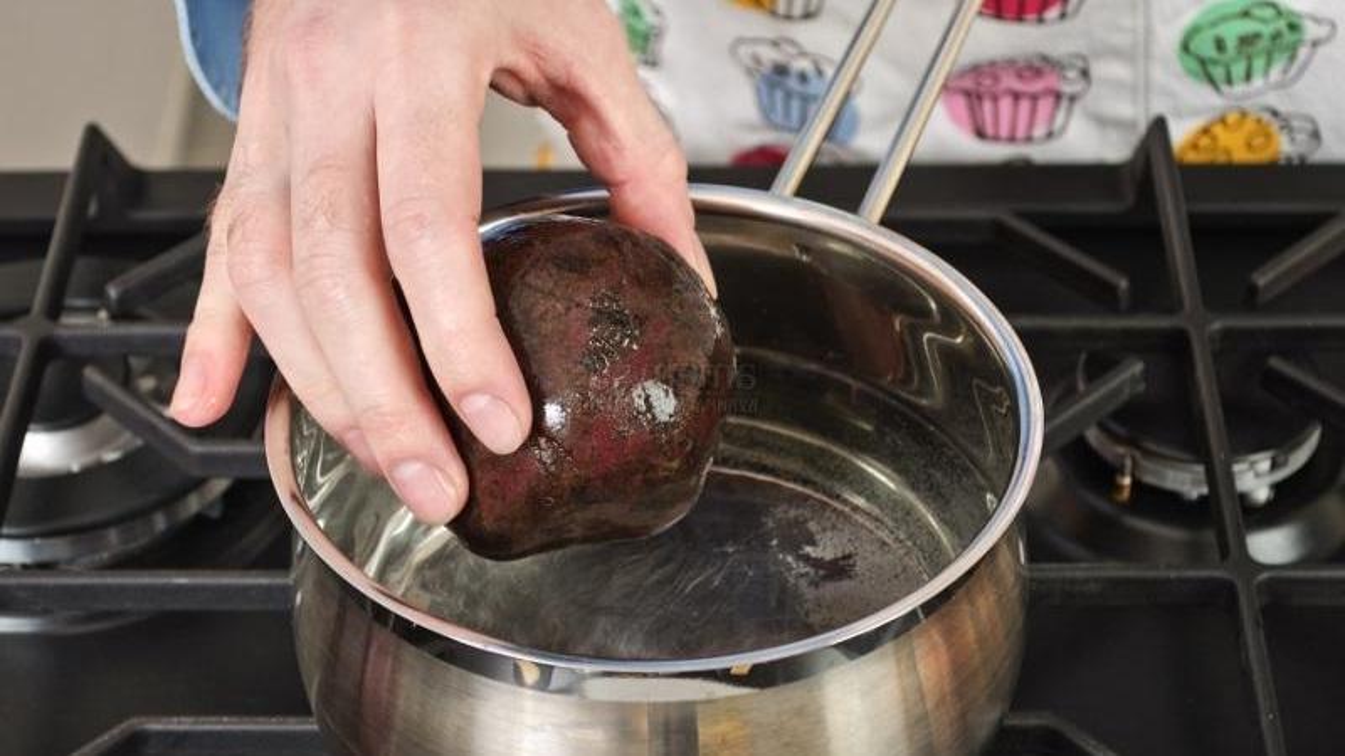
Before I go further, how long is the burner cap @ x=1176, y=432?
6.1 centimetres
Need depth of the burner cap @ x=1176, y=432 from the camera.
77.2 centimetres
